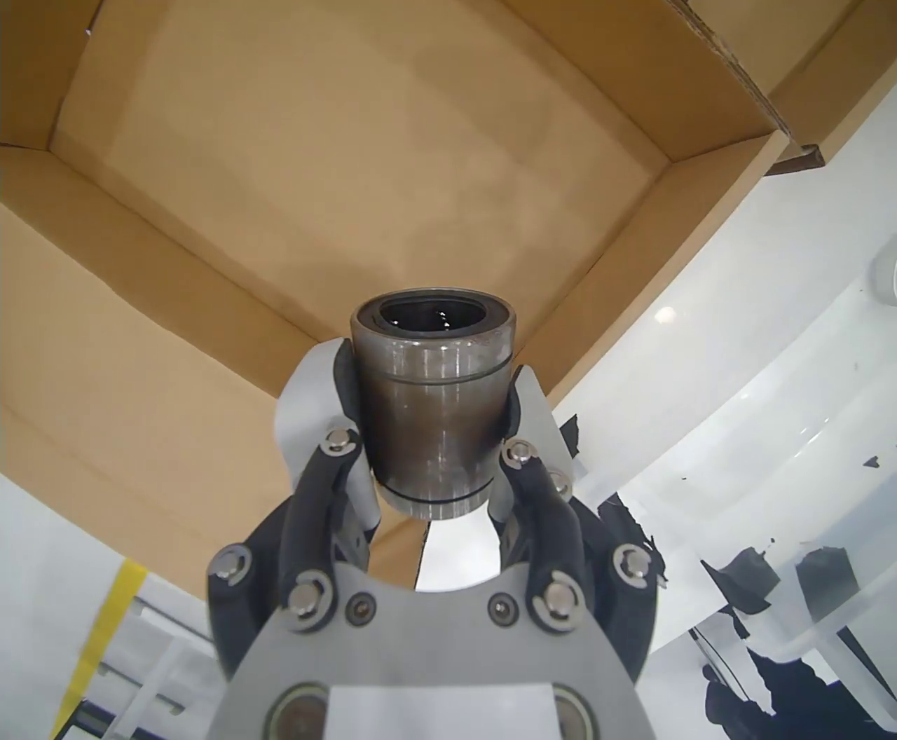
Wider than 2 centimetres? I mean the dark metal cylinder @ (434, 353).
Yes
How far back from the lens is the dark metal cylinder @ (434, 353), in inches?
3.4 inches
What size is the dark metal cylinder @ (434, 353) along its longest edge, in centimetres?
8.0 centimetres
